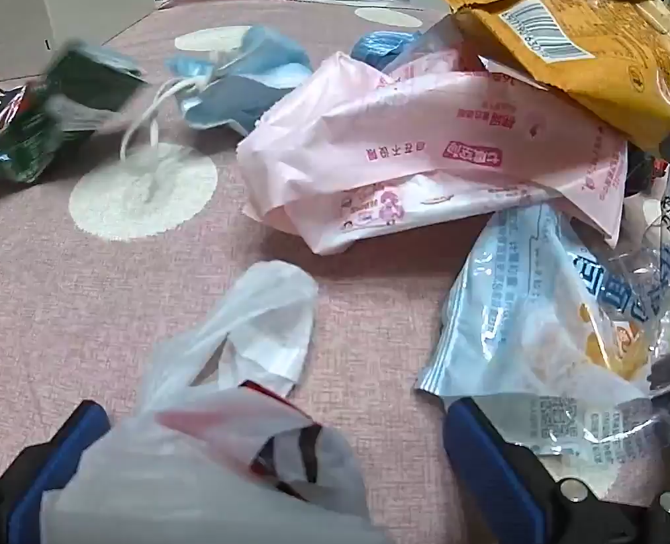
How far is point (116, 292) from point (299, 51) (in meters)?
0.152

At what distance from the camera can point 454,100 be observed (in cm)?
11.3

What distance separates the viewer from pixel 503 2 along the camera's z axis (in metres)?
0.112

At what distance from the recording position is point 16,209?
15.4 cm

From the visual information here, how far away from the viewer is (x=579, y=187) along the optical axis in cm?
11.5

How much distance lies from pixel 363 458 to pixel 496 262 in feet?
0.246

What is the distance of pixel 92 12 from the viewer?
267mm

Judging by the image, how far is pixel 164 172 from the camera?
176 millimetres

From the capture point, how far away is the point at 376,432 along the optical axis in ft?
0.371

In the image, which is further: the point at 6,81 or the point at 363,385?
the point at 6,81

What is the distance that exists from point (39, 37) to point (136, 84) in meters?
0.211

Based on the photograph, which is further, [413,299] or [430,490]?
[413,299]

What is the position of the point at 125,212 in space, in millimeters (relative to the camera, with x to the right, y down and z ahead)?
(-89, -27, 157)

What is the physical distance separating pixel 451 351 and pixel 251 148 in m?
0.085

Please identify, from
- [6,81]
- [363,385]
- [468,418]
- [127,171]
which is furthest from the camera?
[6,81]

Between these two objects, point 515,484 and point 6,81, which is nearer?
point 515,484

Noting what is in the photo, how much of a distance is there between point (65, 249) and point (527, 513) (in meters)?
0.178

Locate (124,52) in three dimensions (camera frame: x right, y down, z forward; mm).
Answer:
(-172, -193, 281)

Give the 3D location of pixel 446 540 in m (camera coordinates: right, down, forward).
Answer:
(0.034, 0.074, 0.094)

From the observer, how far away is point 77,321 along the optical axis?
0.399 ft

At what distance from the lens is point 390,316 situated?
0.139 m

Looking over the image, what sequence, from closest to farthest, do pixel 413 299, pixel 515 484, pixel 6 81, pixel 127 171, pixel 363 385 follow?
pixel 515 484, pixel 363 385, pixel 413 299, pixel 127 171, pixel 6 81

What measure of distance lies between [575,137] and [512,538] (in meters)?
0.115
